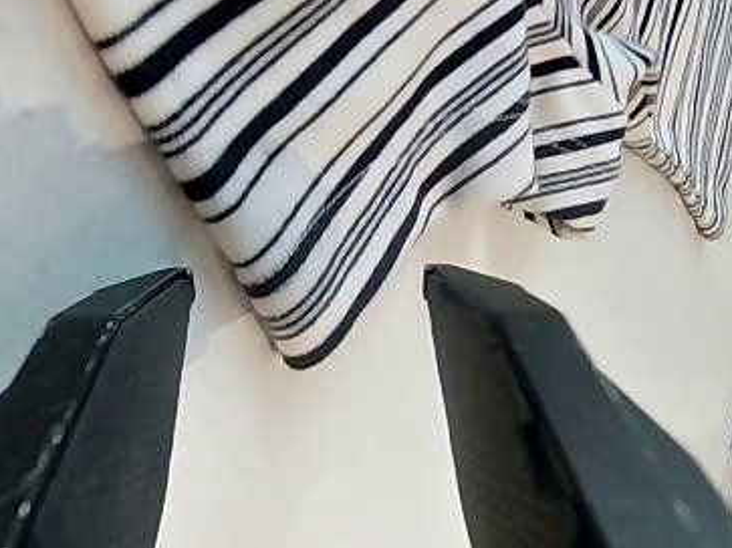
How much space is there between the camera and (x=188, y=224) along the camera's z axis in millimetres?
101

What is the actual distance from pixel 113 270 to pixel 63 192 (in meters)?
0.015

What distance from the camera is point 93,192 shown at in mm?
89

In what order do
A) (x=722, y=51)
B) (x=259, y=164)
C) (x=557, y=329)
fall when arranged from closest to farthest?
1. (x=557, y=329)
2. (x=259, y=164)
3. (x=722, y=51)

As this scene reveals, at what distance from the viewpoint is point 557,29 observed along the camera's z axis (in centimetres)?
16.8

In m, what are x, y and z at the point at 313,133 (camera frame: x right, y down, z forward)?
(-0.009, -0.024, 0.105)

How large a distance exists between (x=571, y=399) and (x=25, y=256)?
7.4 centimetres

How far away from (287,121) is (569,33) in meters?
0.108

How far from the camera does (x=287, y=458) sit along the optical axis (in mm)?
134

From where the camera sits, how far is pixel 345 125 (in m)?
0.109

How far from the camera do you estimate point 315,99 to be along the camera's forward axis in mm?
103

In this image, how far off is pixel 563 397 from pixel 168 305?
0.051 m

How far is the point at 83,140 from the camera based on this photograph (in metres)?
0.085

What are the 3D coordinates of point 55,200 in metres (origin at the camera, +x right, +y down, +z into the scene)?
(-0.045, -0.011, 0.085)

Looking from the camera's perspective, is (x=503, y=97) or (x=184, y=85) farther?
(x=503, y=97)

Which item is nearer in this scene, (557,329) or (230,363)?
(557,329)

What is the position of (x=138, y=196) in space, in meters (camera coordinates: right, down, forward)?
(-0.036, -0.012, 0.093)

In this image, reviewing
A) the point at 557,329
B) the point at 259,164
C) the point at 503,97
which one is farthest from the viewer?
the point at 503,97

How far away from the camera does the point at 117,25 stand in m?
0.080

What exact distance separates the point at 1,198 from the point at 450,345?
65 millimetres

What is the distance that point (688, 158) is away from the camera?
0.308 meters

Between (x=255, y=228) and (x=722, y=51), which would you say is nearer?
(x=255, y=228)
